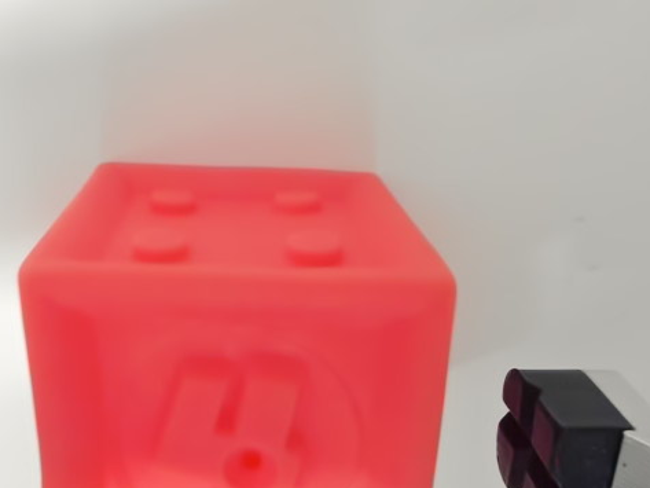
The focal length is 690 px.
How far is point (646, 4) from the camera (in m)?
0.12
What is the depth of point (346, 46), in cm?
12.7
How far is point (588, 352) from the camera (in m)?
0.14
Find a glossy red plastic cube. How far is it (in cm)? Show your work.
Pixel: (237, 327)
Edges: (28, 345), (448, 345)
Size in the image = 448 - 28 = 420 px
True size ≈ 5.3 cm
Distance from the camera = focal length × true size / size in the image = 690 × 5.3 / 420 = 8.7 cm
